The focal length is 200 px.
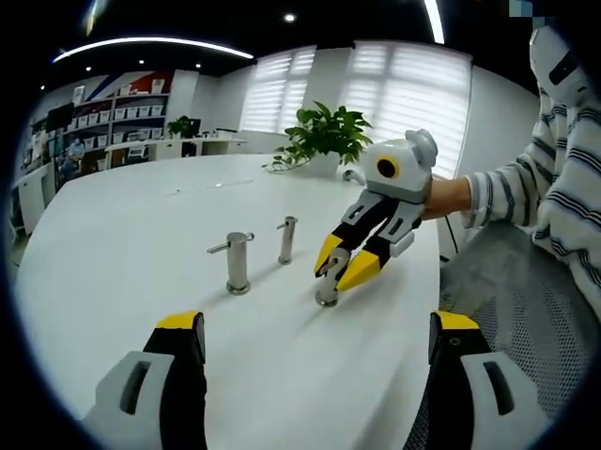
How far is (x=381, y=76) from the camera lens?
1.94 m

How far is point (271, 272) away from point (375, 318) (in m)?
0.14

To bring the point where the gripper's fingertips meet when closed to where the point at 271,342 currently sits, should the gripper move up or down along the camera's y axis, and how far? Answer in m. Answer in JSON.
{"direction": "down", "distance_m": 0.041}

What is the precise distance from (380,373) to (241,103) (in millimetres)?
4623

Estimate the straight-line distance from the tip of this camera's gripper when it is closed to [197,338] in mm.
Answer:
73

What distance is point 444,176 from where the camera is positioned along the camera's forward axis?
1917 millimetres

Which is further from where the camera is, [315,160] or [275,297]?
[315,160]

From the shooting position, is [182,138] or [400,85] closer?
[400,85]

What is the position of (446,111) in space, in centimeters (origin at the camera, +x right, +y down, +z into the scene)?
(156.1, -139.6, 165.9)

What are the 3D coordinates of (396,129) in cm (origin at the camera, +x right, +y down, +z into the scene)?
(101.1, -121.9, 208.1)

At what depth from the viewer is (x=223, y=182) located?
0.54m

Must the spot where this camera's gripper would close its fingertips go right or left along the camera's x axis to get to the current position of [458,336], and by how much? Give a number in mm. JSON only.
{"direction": "right", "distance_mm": 66}

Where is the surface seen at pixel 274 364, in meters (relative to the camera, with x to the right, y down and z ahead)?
(-0.032, 0.110, 0.133)

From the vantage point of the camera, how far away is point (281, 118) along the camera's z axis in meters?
3.00

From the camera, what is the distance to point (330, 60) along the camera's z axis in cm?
223.4

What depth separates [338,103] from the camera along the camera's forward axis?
2393 mm

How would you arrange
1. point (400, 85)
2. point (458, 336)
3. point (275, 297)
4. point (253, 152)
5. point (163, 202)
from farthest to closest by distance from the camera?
1. point (253, 152)
2. point (400, 85)
3. point (163, 202)
4. point (275, 297)
5. point (458, 336)

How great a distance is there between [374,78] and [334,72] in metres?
0.64

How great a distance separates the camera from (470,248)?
0.29 meters

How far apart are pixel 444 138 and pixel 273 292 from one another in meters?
2.50

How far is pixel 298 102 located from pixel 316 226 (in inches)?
123.34

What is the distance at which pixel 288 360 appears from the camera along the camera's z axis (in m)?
0.14

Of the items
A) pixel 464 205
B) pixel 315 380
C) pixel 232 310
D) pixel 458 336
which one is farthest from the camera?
pixel 464 205

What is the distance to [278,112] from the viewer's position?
301.2 centimetres

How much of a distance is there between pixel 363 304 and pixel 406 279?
104 millimetres

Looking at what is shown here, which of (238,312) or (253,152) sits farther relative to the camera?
(253,152)

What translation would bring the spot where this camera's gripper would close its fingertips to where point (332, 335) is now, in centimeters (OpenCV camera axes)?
(1.5, 4.4, 5.7)
